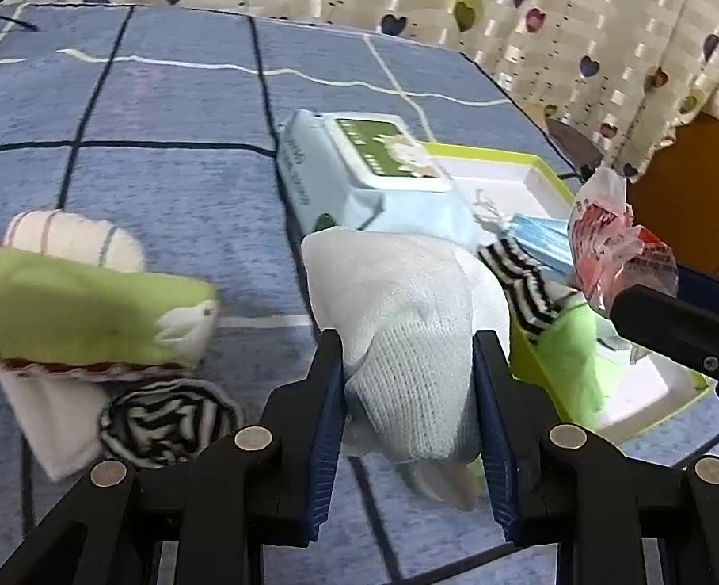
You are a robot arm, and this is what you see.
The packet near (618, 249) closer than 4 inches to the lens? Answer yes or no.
no
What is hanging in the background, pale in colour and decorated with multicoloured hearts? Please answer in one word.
Curtain
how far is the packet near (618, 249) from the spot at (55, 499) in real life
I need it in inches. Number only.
10.0
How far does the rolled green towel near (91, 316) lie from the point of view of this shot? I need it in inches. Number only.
7.4
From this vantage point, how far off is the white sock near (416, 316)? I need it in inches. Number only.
4.2
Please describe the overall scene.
A black gripper holds a bundled white knitted item above a blue surface patterned with dark and light lines. Several rolled or folded fabric items lie on the left, including a green one and a black-and-white striped one. On the right, there are a light blue soft package and a container holding more fabric items, with heart-patterned fabric in the background.
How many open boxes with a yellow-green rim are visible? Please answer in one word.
One
